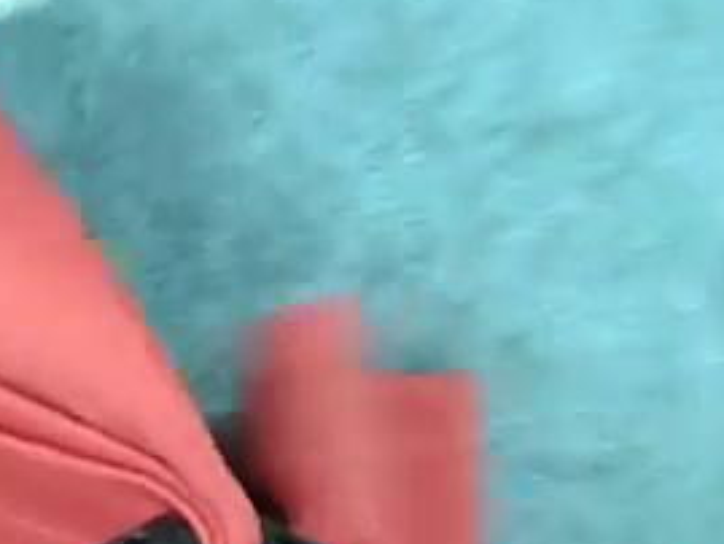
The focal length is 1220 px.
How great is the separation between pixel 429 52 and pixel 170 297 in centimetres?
6.3

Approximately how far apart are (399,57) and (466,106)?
0.049ft

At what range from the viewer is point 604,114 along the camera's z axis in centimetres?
22.8

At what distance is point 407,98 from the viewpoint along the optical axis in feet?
0.72

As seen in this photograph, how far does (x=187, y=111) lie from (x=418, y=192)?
4.4 cm

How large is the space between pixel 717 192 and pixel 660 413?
43 mm

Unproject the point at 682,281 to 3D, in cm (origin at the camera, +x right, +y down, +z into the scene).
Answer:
(6.0, 0.2, 23.6)

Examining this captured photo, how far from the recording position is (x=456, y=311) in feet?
0.75

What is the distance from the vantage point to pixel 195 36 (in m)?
0.21

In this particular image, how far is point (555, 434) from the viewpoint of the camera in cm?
23.7

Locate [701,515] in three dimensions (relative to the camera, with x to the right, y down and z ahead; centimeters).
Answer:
(6.8, 4.9, 24.6)

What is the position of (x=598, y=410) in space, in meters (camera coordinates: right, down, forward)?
(0.046, 0.027, 0.238)

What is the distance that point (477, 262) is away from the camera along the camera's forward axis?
22.8cm

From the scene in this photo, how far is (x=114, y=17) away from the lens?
0.21 m

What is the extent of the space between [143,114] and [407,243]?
0.05m

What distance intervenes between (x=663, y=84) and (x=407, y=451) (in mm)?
81

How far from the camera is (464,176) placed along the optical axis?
225 millimetres

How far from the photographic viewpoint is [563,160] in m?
0.23
